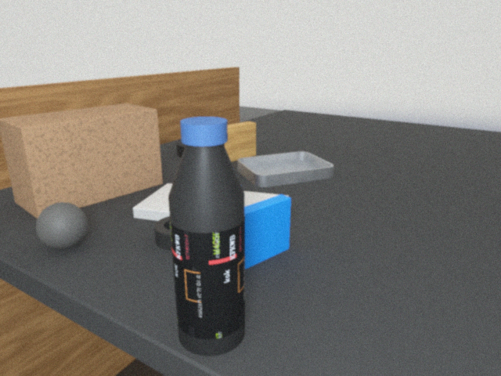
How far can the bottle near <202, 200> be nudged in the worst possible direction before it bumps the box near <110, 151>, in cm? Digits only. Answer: 29.0
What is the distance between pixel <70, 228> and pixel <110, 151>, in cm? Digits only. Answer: 16.9
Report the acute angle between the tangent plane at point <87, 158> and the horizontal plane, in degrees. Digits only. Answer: 90
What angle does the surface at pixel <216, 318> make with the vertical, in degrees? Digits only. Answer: 0
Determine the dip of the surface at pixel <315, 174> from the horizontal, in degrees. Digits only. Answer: 90
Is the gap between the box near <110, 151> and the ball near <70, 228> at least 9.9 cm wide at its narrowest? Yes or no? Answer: No.
